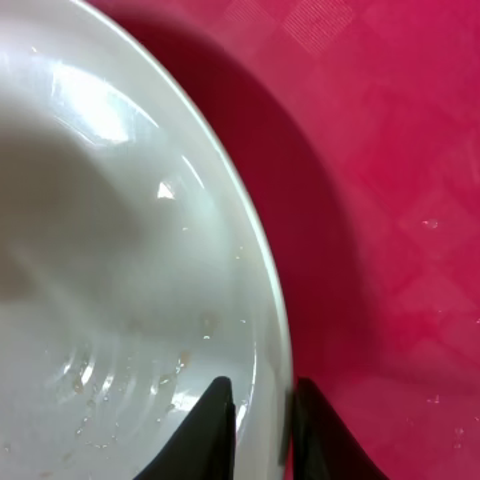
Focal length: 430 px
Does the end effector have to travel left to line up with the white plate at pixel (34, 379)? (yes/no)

Yes

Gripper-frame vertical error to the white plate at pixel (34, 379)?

Down 2.3 cm

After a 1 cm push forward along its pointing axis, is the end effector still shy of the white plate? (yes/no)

Yes

